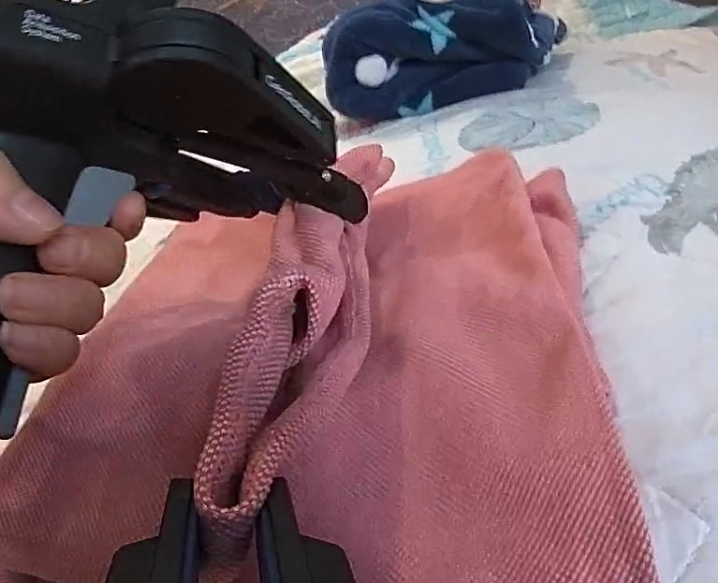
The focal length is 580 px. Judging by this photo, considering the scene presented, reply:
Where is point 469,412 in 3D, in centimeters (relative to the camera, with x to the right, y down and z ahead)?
(3.2, 3.3, 15.8)

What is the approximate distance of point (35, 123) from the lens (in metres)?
0.131

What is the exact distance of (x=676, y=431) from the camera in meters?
0.150

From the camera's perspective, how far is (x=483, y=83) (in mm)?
485

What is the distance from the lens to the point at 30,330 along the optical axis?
130 mm

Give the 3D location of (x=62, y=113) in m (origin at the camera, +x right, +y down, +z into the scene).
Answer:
(-0.074, -0.048, 0.131)

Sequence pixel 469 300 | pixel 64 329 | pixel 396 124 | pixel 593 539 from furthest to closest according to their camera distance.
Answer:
pixel 396 124
pixel 469 300
pixel 64 329
pixel 593 539

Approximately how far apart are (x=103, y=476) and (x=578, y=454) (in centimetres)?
13.4

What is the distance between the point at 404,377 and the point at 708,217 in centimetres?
17.2

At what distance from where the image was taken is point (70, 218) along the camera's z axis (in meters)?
0.144

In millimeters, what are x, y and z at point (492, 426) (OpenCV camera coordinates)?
(37, 35, 151)

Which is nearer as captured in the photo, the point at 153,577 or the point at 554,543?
the point at 153,577

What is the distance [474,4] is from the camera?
1.508 feet

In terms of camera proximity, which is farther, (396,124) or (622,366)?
(396,124)

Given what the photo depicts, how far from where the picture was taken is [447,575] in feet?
0.391

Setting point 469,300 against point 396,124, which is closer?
point 469,300

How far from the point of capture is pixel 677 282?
20.3 centimetres

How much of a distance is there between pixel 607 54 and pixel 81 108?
0.570m

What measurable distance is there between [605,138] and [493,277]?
0.196 m

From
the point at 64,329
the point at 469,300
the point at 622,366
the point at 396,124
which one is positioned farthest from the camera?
the point at 396,124

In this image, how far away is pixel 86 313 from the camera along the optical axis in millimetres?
143

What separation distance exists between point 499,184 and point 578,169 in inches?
2.88

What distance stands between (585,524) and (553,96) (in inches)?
15.84
